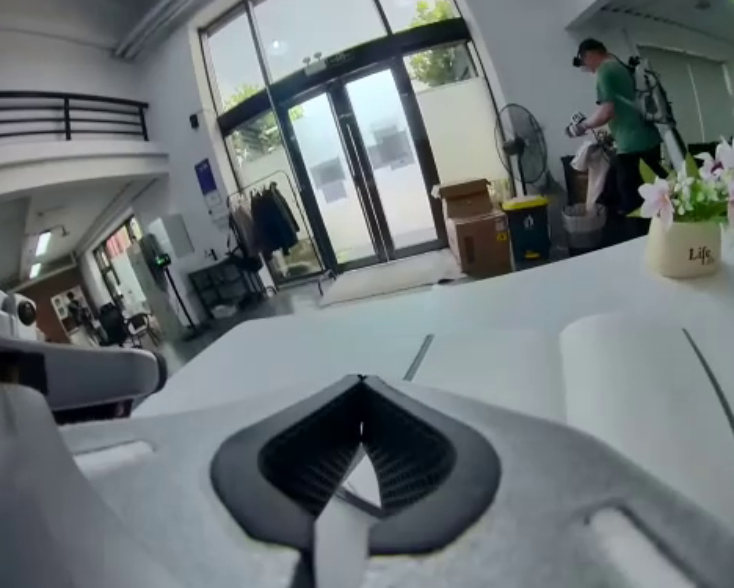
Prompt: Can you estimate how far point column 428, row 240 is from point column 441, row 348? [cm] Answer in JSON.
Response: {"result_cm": 284.2}

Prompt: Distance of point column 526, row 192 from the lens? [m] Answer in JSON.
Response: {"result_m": 2.036}

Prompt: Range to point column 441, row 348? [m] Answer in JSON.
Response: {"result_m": 0.290}

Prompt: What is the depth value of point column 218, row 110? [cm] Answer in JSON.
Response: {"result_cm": 246.9}

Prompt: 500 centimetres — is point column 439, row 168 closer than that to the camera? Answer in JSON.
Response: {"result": true}

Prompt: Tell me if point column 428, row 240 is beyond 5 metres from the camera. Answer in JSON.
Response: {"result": false}

